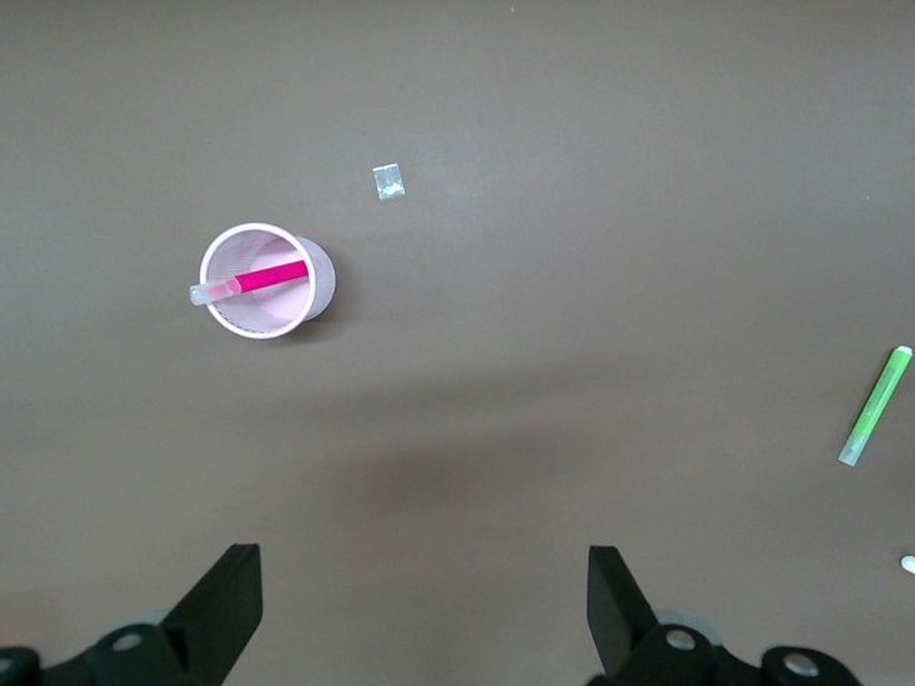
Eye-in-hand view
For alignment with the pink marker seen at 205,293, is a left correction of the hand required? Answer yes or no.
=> yes
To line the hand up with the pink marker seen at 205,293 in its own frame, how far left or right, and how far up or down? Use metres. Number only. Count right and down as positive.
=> (-0.187, -0.082)
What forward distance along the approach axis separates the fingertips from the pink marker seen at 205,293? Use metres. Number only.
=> 0.266
